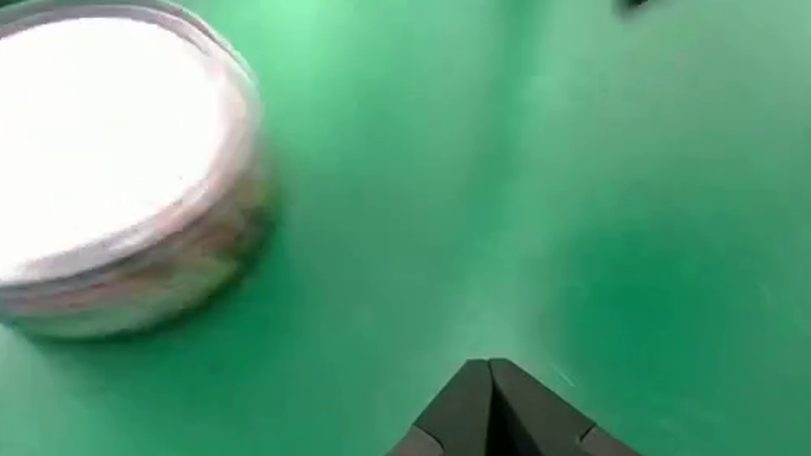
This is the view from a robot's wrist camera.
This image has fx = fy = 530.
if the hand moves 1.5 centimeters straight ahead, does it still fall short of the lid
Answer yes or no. yes
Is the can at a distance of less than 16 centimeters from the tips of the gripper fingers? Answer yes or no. yes
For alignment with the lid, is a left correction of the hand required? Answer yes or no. yes
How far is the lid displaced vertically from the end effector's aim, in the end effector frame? 5.3 centimeters up
